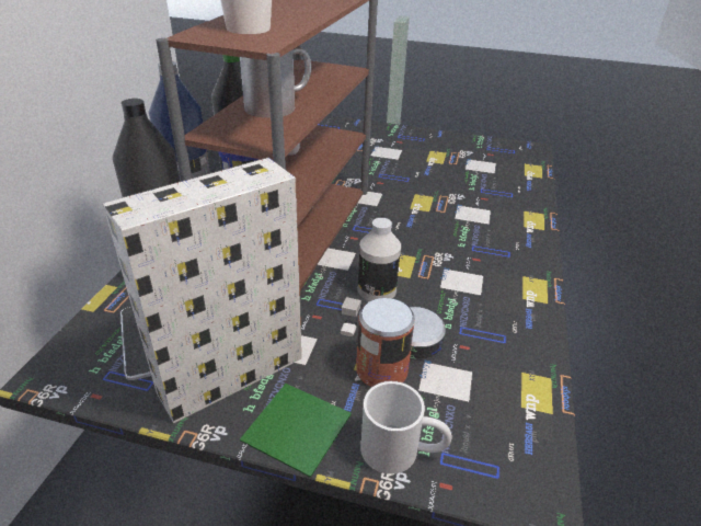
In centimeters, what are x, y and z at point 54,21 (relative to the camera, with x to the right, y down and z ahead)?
(-62.2, -50.7, 112.5)

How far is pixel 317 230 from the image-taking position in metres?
1.05

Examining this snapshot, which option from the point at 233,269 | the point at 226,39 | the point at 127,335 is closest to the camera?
the point at 233,269

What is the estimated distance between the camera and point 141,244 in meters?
0.53

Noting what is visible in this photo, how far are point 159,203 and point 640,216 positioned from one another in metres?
2.46

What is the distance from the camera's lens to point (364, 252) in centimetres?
84.9

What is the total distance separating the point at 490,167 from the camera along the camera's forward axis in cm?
130.9

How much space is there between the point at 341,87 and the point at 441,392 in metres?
0.54

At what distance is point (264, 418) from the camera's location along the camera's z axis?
698 millimetres

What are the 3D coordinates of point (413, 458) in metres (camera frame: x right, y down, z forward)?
(0.076, 0.236, 0.648)

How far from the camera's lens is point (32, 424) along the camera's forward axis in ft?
4.18

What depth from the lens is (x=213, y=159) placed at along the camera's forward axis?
110.59 inches

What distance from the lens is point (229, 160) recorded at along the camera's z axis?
1038 mm

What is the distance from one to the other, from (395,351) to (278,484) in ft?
2.73

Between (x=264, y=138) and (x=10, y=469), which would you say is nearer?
(x=264, y=138)

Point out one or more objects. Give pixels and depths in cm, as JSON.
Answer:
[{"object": "box", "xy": [213, 281], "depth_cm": 61.2}, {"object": "tile", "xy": [296, 429], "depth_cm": 68.6}, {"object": "bottle", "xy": [379, 262], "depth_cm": 84.4}, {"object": "mug", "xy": [395, 413], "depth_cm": 67.9}]

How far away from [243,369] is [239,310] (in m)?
0.10

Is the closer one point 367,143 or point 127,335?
point 127,335
